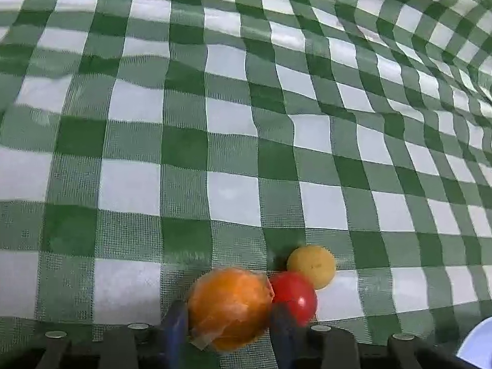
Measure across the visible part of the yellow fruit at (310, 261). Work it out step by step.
Actual size ≈ 2.8 cm
Opposite edges: (293, 250), (334, 277)
Apparent size = √((334 − 293)² + (277 − 250)²) = 49 px
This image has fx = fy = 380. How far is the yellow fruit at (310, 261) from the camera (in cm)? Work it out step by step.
Distance from the camera = focal length × actual size ÷ apparent size = 380 × 2.8 ÷ 49 = 21.7 cm
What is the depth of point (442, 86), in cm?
38.4
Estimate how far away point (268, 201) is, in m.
0.23
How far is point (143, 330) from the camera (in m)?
0.11
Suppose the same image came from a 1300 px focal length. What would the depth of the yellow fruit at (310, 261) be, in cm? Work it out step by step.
Distance from the camera = focal length × actual size ÷ apparent size = 1300 × 2.8 ÷ 49 = 74.3 cm
